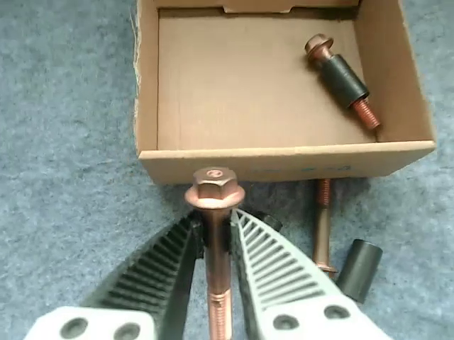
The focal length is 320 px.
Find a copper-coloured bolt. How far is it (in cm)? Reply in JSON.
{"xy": [319, 52], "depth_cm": 21.9}
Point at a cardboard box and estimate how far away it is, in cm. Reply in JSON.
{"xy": [232, 97], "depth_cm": 22.6}
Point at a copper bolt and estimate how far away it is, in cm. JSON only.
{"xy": [221, 185], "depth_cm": 11.2}
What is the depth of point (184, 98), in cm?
22.4
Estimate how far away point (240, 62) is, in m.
0.233
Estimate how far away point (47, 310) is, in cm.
19.2
